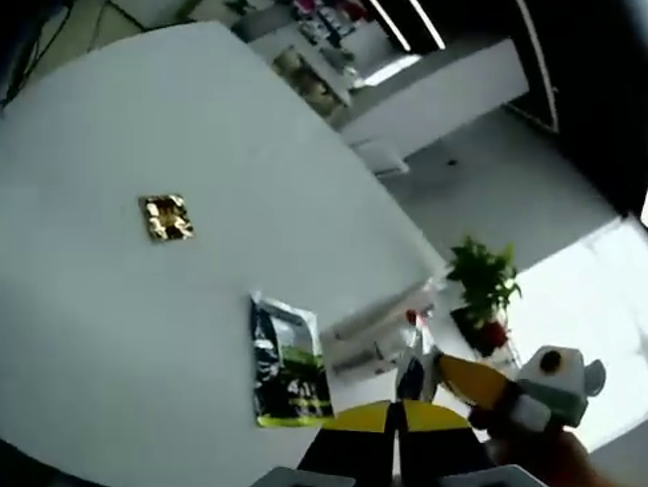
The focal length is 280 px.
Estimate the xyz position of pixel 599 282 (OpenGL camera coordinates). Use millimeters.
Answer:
(2265, -243, -1506)

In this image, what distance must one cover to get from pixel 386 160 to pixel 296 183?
0.914 m

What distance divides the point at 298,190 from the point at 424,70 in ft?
8.384

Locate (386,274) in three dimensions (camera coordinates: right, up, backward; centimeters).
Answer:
(16.7, -8.2, -74.8)

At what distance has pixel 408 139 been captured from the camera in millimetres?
2760

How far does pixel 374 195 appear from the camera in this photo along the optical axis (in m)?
1.105

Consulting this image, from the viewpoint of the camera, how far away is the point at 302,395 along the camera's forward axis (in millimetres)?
296

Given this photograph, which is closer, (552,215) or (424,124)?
(552,215)

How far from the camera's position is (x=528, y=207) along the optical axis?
2.245 metres

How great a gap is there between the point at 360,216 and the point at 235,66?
0.603m

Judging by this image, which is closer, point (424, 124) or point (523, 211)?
point (523, 211)

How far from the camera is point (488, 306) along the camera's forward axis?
95.6 cm

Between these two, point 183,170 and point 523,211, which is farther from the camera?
point 523,211

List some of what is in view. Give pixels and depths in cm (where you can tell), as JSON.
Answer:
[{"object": "potted plant", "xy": [483, 292], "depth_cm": 94.6}, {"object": "sachet", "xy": [287, 363], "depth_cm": 31.1}, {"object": "red-capped bottle", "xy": [420, 331]}]

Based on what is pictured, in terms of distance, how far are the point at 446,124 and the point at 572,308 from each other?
219.0 cm

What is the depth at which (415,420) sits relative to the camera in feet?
0.272

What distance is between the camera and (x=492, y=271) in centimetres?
97.9

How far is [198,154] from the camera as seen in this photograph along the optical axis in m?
0.390
